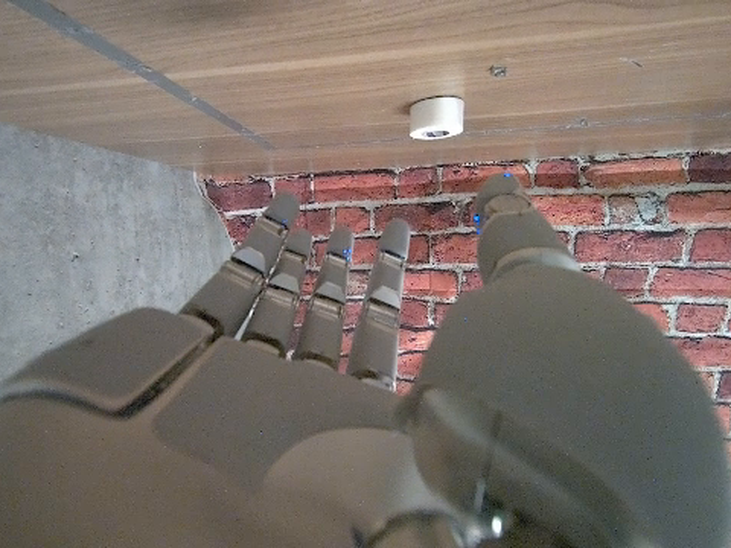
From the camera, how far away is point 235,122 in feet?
1.239

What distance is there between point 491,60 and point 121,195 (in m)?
0.522

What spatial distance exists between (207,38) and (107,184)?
1.248 ft

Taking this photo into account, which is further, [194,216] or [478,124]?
[194,216]

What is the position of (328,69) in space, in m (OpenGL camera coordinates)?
(-0.029, 0.143, -0.259)

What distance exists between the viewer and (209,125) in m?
0.384

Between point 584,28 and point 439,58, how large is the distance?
0.089 meters

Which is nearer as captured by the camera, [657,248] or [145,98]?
[145,98]

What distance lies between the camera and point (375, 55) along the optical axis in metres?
0.245

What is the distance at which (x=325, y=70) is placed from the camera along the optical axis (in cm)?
26.2

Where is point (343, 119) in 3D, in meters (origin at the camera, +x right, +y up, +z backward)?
(-0.026, 0.161, -0.388)

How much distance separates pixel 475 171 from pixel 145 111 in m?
0.630

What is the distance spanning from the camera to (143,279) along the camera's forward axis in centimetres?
53.6

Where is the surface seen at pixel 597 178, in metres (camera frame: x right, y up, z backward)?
(0.469, 0.177, -0.730)

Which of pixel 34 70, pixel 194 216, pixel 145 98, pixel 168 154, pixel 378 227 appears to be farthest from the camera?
pixel 378 227

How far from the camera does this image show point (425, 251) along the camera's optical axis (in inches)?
29.74

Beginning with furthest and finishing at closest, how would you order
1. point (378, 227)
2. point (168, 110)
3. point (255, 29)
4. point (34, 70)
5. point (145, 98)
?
point (378, 227)
point (168, 110)
point (145, 98)
point (34, 70)
point (255, 29)

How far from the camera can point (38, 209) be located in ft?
1.213

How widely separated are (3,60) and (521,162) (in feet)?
2.571

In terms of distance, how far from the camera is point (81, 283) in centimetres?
42.3

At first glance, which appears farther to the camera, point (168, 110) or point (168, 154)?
point (168, 154)

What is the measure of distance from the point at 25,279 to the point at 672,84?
68.7cm

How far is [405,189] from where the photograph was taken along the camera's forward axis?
776 millimetres
